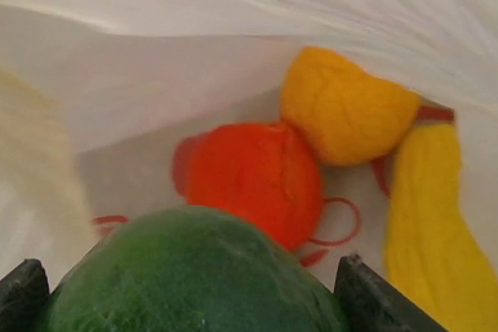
Suppose the image is cut down the middle and the two halves trade places. Would the yellow fruit at (351, 114) then sit in the right-hand half?
Answer:
No
With x increasing rightward in the image, would sorting the list [the yellow fruit at (351, 114), the glossy green fruit at (189, 314)] by ascending x leave it unchanged?
Answer:
No
Would it be a mistake to say the yellow fruit at (351, 114) is farther from the camera than the glossy green fruit at (189, 314)?
Answer:
No
If a fog effect that thickens with distance were added to this image, which of the yellow fruit at (351, 114) or the glossy green fruit at (189, 314) would stay more clearly visible?
Answer:
The glossy green fruit
